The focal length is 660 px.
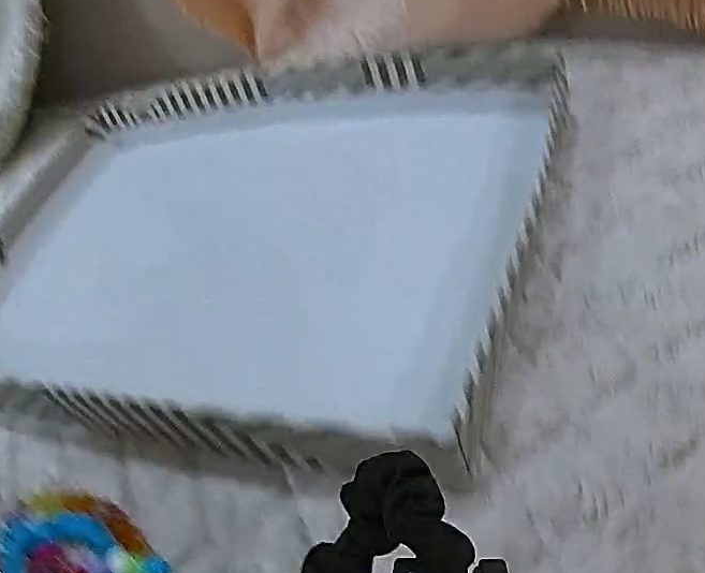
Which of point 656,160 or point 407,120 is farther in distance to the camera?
point 407,120

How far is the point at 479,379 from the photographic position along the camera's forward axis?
0.634 ft

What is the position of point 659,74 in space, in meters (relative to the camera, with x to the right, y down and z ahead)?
(0.173, -0.132, 0.347)

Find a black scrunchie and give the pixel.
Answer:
[396,522]

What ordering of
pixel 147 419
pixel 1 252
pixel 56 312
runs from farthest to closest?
pixel 1 252
pixel 56 312
pixel 147 419

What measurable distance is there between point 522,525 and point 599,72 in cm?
28.4

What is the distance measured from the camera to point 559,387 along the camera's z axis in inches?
8.75

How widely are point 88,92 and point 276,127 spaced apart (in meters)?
0.37

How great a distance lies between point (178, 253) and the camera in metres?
0.35

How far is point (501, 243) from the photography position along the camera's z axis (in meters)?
0.28

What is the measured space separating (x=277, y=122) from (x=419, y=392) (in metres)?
0.23

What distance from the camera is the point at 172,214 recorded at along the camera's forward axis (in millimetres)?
378

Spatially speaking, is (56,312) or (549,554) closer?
(549,554)

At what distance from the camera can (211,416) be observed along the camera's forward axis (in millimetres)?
216

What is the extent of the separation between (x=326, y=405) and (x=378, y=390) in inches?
0.81

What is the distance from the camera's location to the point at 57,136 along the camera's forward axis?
1.886 feet

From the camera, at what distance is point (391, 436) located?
0.19m

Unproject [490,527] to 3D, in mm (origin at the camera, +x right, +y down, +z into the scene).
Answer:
(43, 74, 192)
